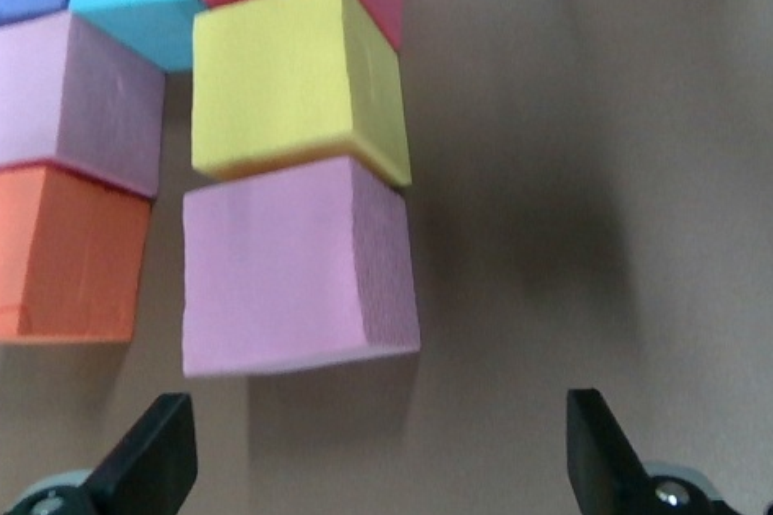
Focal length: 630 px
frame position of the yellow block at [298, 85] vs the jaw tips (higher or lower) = higher
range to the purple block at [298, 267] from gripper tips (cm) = 4.9
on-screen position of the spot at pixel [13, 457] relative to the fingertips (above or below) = below
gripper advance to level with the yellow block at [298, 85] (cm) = 5.5
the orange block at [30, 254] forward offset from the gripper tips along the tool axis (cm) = 6.7
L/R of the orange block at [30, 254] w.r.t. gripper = left
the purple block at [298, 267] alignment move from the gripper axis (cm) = left 2.7, up 2.7
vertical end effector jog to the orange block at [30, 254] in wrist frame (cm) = up 2.2
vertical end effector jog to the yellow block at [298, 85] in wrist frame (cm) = up 8.2
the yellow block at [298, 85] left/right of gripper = left
